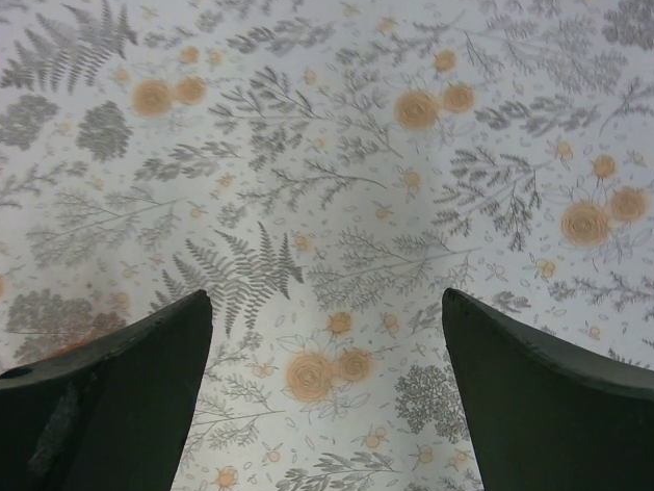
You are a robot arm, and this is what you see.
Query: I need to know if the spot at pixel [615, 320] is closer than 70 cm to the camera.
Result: yes
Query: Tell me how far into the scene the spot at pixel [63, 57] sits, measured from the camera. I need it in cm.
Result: Maybe 42.5 cm.
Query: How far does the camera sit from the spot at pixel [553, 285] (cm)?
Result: 35.4 cm from the camera.
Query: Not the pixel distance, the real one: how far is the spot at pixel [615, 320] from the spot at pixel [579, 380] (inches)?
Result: Approximately 13.7 in.
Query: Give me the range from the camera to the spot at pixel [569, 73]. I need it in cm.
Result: Depth: 37.2 cm.
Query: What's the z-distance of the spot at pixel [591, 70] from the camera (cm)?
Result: 37.1 cm from the camera.
